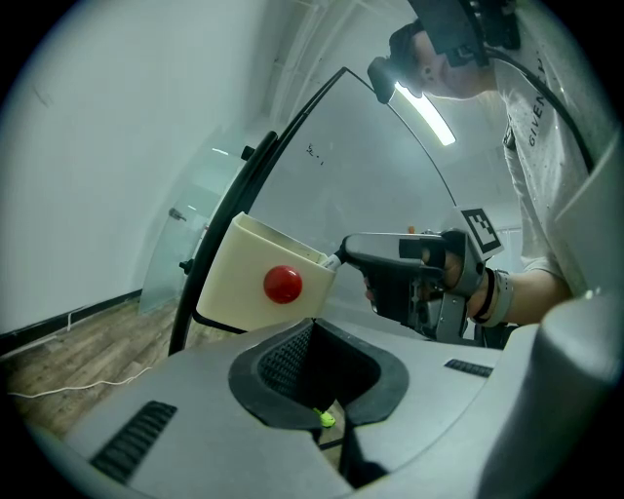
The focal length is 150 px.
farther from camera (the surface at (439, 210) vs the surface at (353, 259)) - The surface at (439, 210)
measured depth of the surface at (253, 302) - 0.118 m
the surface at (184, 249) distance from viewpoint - 1.513 m
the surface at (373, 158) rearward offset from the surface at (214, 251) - 0.180 m
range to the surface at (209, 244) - 0.181 m
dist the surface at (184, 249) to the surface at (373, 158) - 2.137 m
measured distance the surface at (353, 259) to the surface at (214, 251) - 0.185 m
